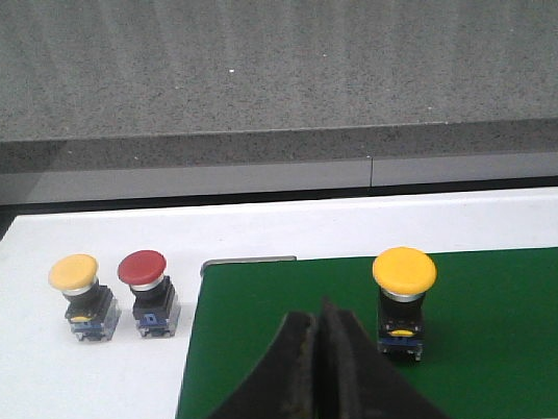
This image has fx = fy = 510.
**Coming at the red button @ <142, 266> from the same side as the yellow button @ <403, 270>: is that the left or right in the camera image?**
right

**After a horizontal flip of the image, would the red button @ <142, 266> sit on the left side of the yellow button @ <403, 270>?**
no

